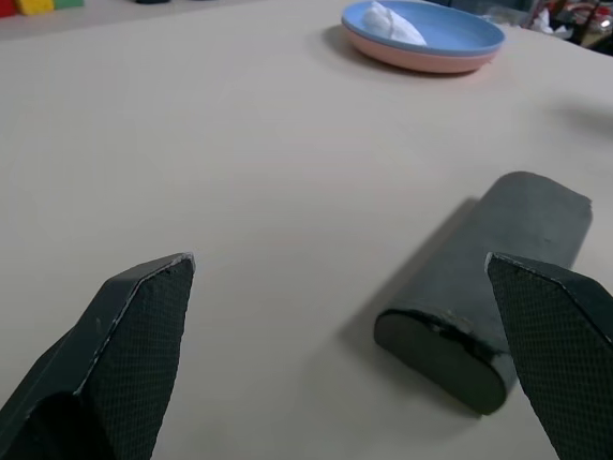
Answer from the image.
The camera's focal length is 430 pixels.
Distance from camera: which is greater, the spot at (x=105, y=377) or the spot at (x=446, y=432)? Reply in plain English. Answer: It would be the spot at (x=446, y=432).
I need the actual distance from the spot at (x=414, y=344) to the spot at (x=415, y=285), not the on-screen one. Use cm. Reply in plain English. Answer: It comes to 2.5 cm.
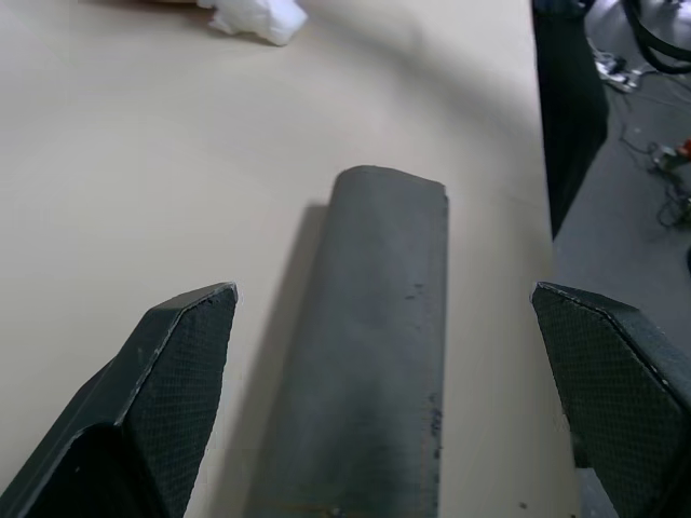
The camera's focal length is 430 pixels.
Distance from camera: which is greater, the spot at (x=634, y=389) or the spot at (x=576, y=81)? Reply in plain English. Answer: It would be the spot at (x=576, y=81).
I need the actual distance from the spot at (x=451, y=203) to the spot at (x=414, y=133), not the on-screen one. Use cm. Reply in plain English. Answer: It comes to 6.4 cm.
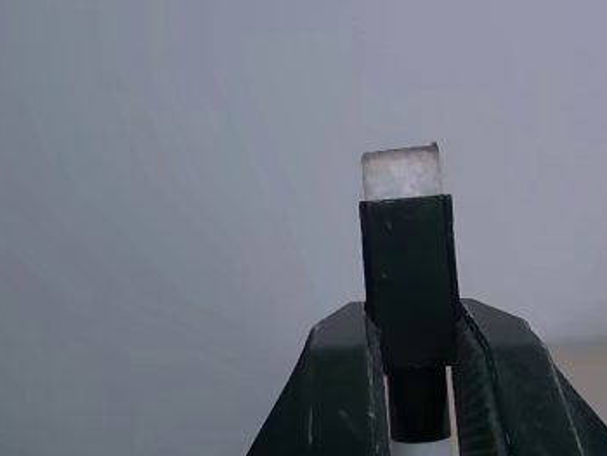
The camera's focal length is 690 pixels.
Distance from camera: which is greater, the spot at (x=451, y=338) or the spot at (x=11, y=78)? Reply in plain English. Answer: It would be the spot at (x=11, y=78).
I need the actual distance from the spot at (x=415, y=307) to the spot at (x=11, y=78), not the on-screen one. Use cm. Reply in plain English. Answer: It comes to 82.0 cm.
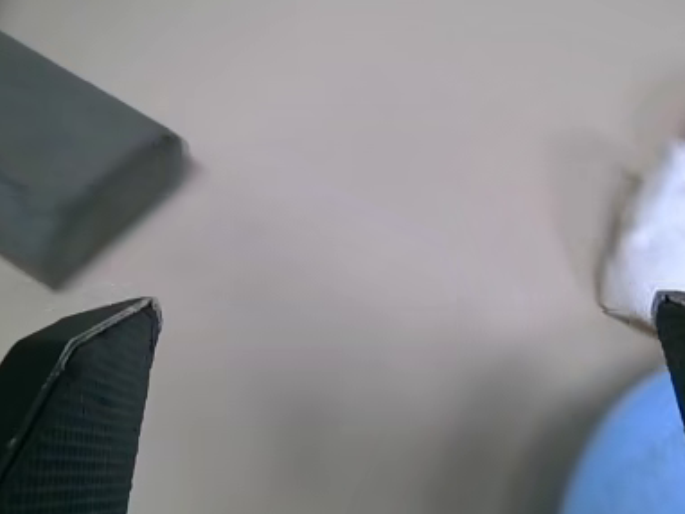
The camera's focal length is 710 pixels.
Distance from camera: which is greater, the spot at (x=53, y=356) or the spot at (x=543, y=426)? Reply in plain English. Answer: It would be the spot at (x=543, y=426).
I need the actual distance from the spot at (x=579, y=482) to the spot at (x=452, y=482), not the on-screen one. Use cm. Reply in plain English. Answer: It comes to 3.7 cm.
